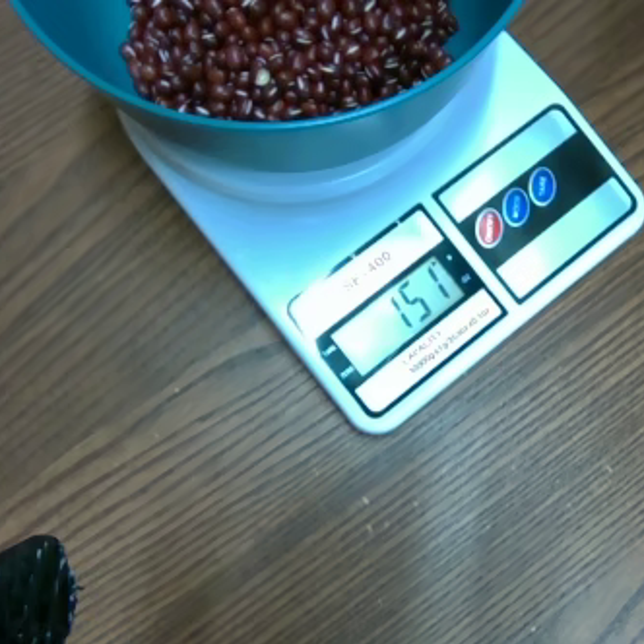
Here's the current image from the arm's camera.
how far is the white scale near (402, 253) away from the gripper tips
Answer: 168mm
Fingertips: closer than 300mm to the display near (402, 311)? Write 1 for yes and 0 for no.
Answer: 1
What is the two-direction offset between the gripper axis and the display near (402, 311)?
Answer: 8mm right, then 21mm down
